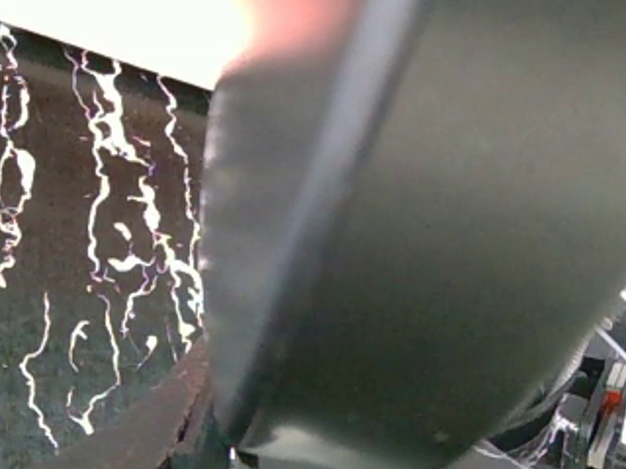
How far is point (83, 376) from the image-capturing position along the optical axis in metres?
0.387

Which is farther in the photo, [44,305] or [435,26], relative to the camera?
[44,305]

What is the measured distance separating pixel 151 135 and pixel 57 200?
75 millimetres

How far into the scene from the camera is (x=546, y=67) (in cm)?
4.7

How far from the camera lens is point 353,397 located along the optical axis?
6.6cm

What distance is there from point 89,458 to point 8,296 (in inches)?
13.14

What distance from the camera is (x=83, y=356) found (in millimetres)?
392

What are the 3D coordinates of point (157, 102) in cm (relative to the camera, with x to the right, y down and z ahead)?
(-9.9, -8.3, 48.4)

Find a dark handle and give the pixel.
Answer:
(515, 129)

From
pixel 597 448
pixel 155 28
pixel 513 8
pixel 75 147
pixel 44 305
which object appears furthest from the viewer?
pixel 155 28

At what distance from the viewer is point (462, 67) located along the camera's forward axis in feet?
0.157

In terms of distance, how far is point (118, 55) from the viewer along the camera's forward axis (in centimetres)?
47.0

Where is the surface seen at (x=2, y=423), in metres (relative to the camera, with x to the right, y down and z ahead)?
(-0.149, 0.091, 0.361)

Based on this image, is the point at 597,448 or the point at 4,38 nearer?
the point at 597,448

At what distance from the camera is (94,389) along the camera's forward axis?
38.6 cm

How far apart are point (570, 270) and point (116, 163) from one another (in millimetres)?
421

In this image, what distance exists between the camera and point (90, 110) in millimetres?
461

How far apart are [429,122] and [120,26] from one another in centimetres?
45.0
